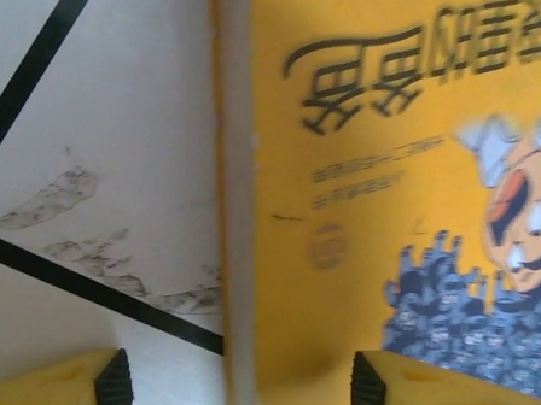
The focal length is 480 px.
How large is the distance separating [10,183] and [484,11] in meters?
0.103

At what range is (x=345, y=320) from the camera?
0.101 meters

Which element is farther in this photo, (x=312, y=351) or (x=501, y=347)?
(x=501, y=347)

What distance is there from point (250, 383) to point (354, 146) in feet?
0.169

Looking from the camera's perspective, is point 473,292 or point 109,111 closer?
point 109,111

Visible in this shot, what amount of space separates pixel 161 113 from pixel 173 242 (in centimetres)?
2.6

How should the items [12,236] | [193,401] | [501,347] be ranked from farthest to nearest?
[501,347] > [193,401] > [12,236]

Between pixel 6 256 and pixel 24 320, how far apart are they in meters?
0.013

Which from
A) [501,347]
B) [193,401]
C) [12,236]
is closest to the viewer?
[12,236]

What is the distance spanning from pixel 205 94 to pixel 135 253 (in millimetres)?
34

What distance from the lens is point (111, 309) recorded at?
9.1 centimetres

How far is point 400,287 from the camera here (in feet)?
0.354

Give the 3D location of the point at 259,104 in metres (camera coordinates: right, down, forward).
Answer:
(-0.002, -0.017, 0.083)

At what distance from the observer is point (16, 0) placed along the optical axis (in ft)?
0.247

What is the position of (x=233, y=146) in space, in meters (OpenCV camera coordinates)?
(-0.007, -0.011, 0.091)

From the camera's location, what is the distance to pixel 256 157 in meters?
0.085

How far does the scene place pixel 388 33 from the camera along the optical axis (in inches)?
3.72

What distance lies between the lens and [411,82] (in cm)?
10.0

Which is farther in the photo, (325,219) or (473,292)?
(473,292)

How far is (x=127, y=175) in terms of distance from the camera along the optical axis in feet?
0.291

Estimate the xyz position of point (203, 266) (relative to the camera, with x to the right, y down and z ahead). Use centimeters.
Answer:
(-1.4, 1.4, 10.0)

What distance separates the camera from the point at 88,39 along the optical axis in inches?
3.22

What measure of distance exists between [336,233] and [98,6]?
2.41 inches
